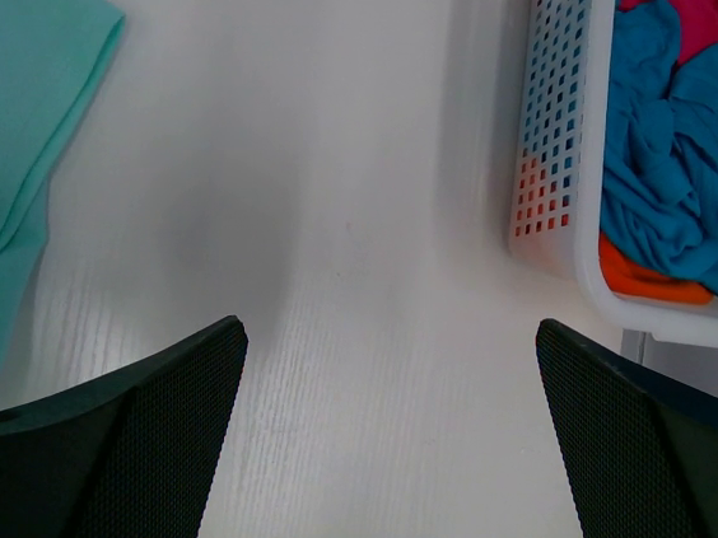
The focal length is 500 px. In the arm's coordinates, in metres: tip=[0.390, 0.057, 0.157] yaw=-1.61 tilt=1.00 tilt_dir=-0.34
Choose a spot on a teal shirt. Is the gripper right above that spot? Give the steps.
Teal shirt: at (54, 34)
Where the gripper would land: (288, 314)
Error right in the image ≈ -0.114 m
Error up in the image ≈ 0.132 m
Image right, in the arm's axes = (cos(yaw), sin(yaw)) = (cos(-1.61), sin(-1.61)) = (-0.039, -0.999)
Image up, in the arm's axes = (-sin(yaw), cos(yaw)) = (0.999, -0.039)
Move = error right * image right + error up * image up = -0.114 * (-0.039, -0.999) + 0.132 * (0.999, -0.039) = (0.136, 0.109) m
Goal = tip + move = (0.390, 0.057) + (0.136, 0.109) = (0.526, 0.166) m
Length of the move = sqrt(0.136^2 + 0.109^2) = 0.174 m
Lined up (within 0.02 m)? 0.174 >= 0.02, so no
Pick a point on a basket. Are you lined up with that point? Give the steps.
Basket: at (560, 167)
Where the gripper would land: (288, 314)
Error right in the image ≈ 0.132 m
Error up in the image ≈ 0.081 m
Image right, in the arm's axes = (cos(yaw), sin(yaw)) = (cos(-1.61), sin(-1.61)) = (-0.039, -0.999)
Image up, in the arm's axes = (-sin(yaw), cos(yaw)) = (0.999, -0.039)
Move = error right * image right + error up * image up = 0.132 * (-0.039, -0.999) + 0.081 * (0.999, -0.039) = (0.076, -0.135) m
Goal = tip + move = (0.390, 0.057) + (0.076, -0.135) = (0.466, -0.078) m
Length of the move = sqrt(0.076^2 + (-0.135)^2) = 0.155 m
Lined up (within 0.02 m)? 0.155 >= 0.02, so no
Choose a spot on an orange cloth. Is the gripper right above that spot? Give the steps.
Orange cloth: at (630, 279)
Where the gripper would land: (288, 314)
Error right in the image ≈ 0.188 m
Error up in the image ≈ 0.021 m
Image right, in the arm's axes = (cos(yaw), sin(yaw)) = (cos(-1.61), sin(-1.61)) = (-0.039, -0.999)
Image up, in the arm's axes = (-sin(yaw), cos(yaw)) = (0.999, -0.039)
Move = error right * image right + error up * image up = 0.188 * (-0.039, -0.999) + 0.021 * (0.999, -0.039) = (0.014, -0.189) m
Goal = tip + move = (0.390, 0.057) + (0.014, -0.189) = (0.404, -0.132) m
Length of the move = sqrt(0.014^2 + (-0.189)^2) = 0.190 m
Lined up (within 0.02 m)? 0.190 >= 0.02, so no
